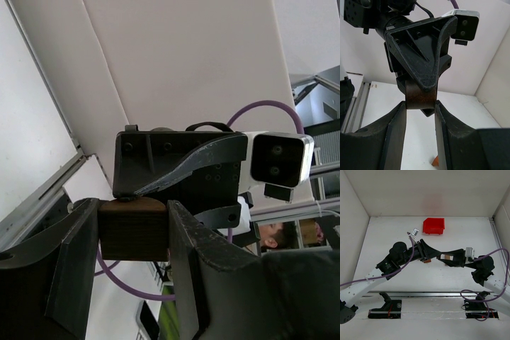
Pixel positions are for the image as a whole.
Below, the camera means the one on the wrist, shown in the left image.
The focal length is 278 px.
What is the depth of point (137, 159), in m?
0.198
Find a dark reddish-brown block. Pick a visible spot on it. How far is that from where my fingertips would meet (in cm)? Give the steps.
Where the fingertips would meet: at (132, 204), depth ≈ 14.9 cm
Dark reddish-brown block: at (133, 231), depth ≈ 13.7 cm
Ahead = object depth - fingertip depth = 13.7 - 14.9 = -1.2 cm
Right of the fingertips ≈ 0.1 cm
Down from the fingertips ≈ 1.2 cm
Straight-line distance = sqrt(ahead^2 + right^2 + down^2) = sqrt((-1.2)^2 + 0.1^2 + 1.2^2) = 1.7 cm
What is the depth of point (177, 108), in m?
0.705
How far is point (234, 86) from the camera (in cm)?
65.8
